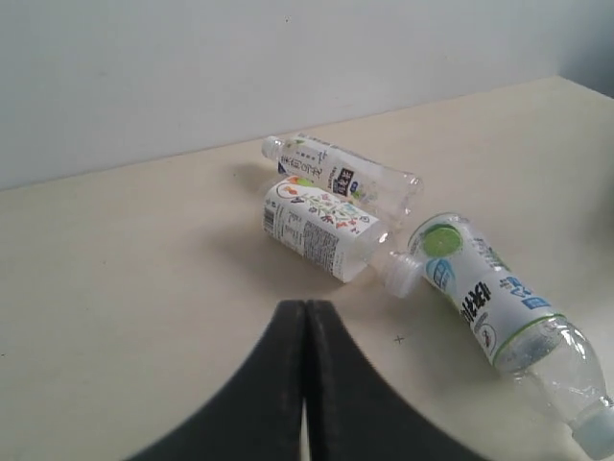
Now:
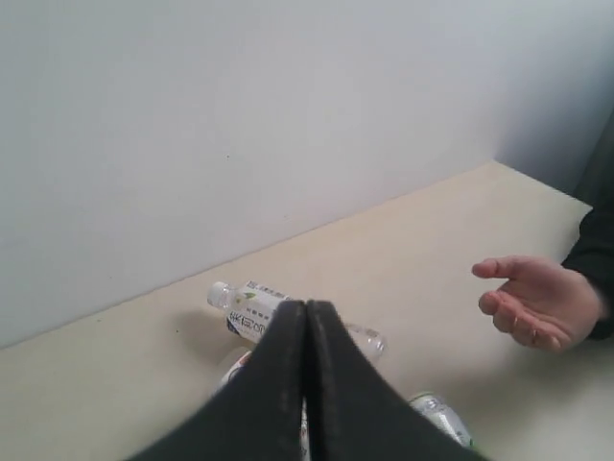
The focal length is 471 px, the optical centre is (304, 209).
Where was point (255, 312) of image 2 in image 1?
[304, 155]
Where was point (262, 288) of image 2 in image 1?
[311, 138]
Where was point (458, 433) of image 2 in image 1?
[477, 239]
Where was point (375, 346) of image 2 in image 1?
[409, 180]
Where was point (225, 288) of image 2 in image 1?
[277, 140]
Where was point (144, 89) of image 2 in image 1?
out of view
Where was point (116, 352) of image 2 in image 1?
[182, 184]
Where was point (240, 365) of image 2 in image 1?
[286, 182]
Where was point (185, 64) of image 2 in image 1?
out of view
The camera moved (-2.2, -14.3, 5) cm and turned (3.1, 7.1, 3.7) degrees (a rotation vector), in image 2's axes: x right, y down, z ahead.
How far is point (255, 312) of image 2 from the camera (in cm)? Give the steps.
Same point in image 1: (304, 155)
Lens distortion: small
With the camera's turn undone = (304, 155) rotated by (-3.1, -7.1, -3.7) degrees = (243, 182)
Parallax in y = 182 − 312 = -130 px
Pixels from centre = 182 − 209 = -27 px
Depth = (focal length × move down − pixels from centre × move ahead) / parallax = (471 × (-14.3) − (-27) × 5) / (-130) = (-6735.3 − (-135)) / (-130) = -6600.3 / (-130) = 50.8 cm
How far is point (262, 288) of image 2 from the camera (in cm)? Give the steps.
Same point in image 1: (311, 138)
Lens distortion: small
With the camera's turn undone = (311, 138) rotated by (-3.1, -7.1, -3.7) degrees = (249, 165)
Parallax in y = 165 − 288 = -123 px
Pixels from centre = 165 − 209 = -44 px
Depth = (focal length × move down − pixels from centre × move ahead) / parallax = (471 × (-14.3) − (-44) × 5) / (-123) = (-6735.3 − (-220)) / (-123) = -6515.3 / (-123) = 53.0 cm
